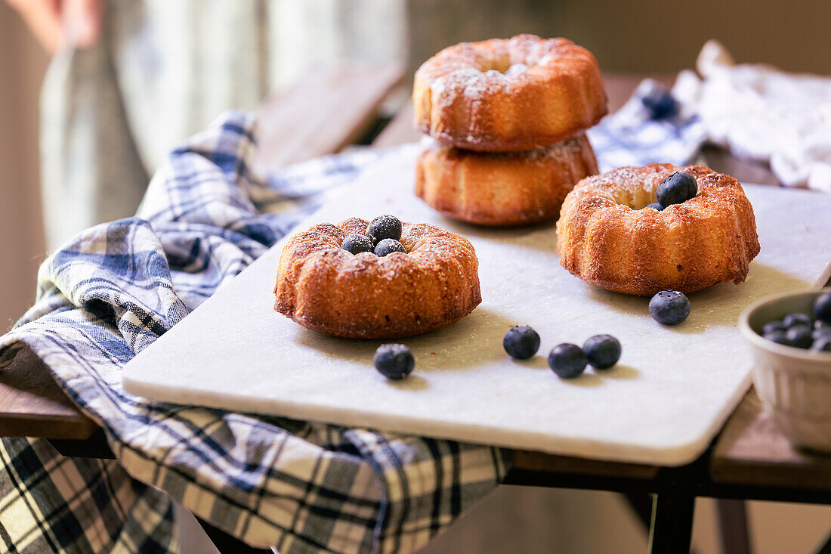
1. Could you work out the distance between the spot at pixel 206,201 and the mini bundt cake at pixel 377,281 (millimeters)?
My estimate is 187 millimeters.
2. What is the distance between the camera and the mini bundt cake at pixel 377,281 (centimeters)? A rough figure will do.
That's 58 centimeters.
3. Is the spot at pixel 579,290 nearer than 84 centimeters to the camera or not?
yes
